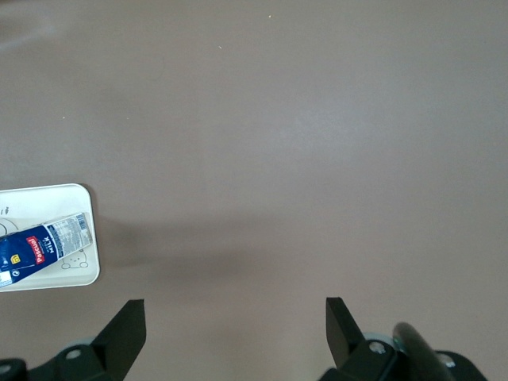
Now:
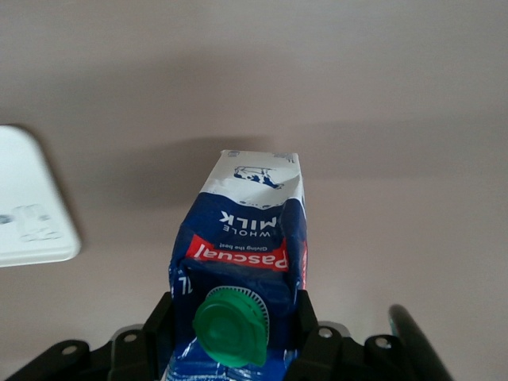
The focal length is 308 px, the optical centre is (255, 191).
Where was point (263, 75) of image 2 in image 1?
[232, 154]
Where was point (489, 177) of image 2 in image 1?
[396, 223]
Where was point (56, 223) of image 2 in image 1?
[87, 253]
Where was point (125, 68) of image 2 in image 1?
[152, 150]
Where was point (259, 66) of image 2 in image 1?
[230, 149]
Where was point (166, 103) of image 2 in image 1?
[173, 171]
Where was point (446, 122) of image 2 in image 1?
[354, 183]
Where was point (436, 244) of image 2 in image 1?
[372, 281]
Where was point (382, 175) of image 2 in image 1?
[317, 221]
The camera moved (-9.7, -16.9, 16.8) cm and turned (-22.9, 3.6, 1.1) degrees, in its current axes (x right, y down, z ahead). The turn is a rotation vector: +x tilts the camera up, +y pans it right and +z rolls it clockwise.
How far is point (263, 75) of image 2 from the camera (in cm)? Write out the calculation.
Match in image 1: (232, 154)
Lens distortion: small
Corrected for the turn = (232, 154) rotated by (22.9, -3.6, -1.1) degrees = (205, 15)
Shift in y = 15 − 75 = -60 px
Pixels from centre = 15 − 191 = -176 px
Depth = (focal length × move down − pixels from centre × move ahead) ÷ shift = (308 × (-16.9) − (-176) × 16.8) ÷ (-60) = (-5205.2 − (-2956.8)) ÷ (-60) = -2248.4 ÷ (-60) = 37.5 cm
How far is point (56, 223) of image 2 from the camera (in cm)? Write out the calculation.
Match in image 1: (87, 253)
Lens distortion: small
Corrected for the turn = (87, 253) rotated by (22.9, -3.6, -1.1) degrees = (61, 132)
Shift in y = 132 − 223 = -91 px
Pixels from centre = 132 − 191 = -59 px
Depth = (focal length × move down − pixels from centre × move ahead) ÷ shift = (308 × (-16.9) − (-59) × 16.8) ÷ (-91) = (-5205.2 − (-991.2)) ÷ (-91) = -4214 ÷ (-91) = 46.3 cm
